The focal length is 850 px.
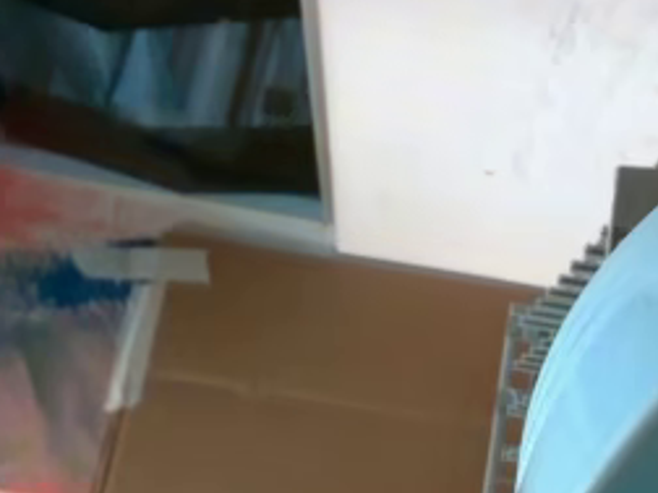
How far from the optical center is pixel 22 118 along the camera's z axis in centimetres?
141.1

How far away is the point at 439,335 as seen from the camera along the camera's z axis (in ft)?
4.138

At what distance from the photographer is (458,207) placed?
3.494ft

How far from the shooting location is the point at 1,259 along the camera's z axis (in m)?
1.367

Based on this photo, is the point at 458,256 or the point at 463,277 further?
the point at 463,277

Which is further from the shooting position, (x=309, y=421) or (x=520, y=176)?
(x=309, y=421)

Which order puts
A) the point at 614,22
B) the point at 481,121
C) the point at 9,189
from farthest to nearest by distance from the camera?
the point at 9,189 > the point at 481,121 > the point at 614,22

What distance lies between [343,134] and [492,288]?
43.5cm

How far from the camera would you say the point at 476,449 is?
1192 millimetres

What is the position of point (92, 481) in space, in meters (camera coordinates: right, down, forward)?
(-0.318, 0.328, 1.251)

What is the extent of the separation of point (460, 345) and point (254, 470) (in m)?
0.344

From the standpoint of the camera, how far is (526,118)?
0.824 m

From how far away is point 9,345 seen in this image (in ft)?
4.350

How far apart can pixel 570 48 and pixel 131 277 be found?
83.5cm

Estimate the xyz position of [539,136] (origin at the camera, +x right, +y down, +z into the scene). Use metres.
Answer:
(0.216, -0.113, 0.850)

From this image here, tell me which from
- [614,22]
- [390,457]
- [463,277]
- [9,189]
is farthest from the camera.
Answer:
[9,189]

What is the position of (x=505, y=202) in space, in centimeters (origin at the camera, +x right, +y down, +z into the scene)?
(21.6, -5.4, 101.4)

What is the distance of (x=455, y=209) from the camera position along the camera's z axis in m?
1.067

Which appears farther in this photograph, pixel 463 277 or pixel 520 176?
pixel 463 277

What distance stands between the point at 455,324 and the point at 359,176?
13.16 inches

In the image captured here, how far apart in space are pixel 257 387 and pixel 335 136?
0.464 m

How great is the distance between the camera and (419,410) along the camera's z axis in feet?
4.023

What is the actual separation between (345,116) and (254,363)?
0.501 m
